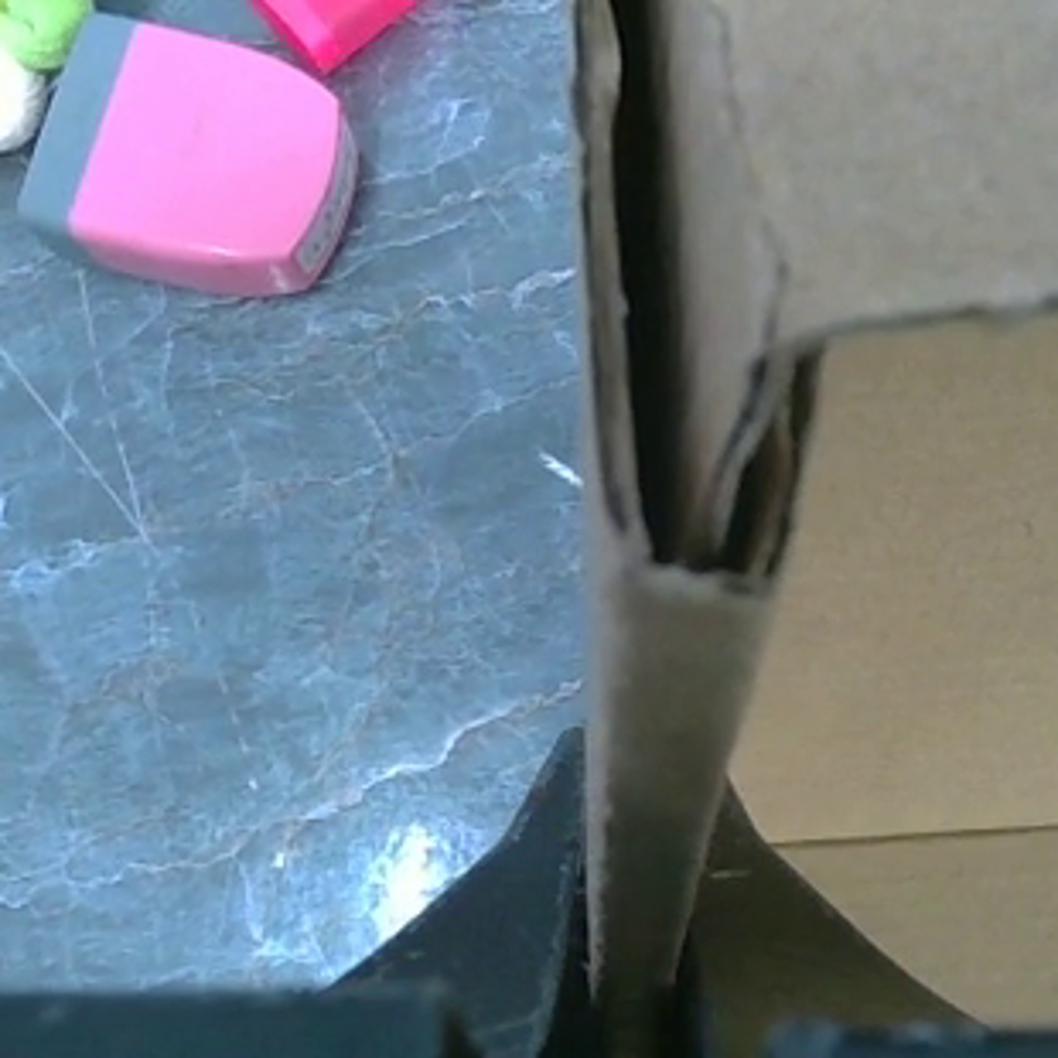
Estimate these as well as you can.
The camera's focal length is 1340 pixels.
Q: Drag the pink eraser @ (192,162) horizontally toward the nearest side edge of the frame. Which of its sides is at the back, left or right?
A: Right.
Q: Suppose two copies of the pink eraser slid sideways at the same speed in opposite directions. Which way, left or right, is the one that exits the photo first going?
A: Left.
